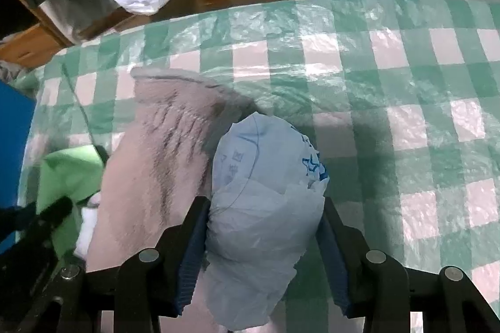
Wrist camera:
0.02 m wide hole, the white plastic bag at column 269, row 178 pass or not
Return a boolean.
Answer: false
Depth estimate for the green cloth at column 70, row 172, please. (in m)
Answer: 0.21 m
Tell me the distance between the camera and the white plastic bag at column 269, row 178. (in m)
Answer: 0.10 m
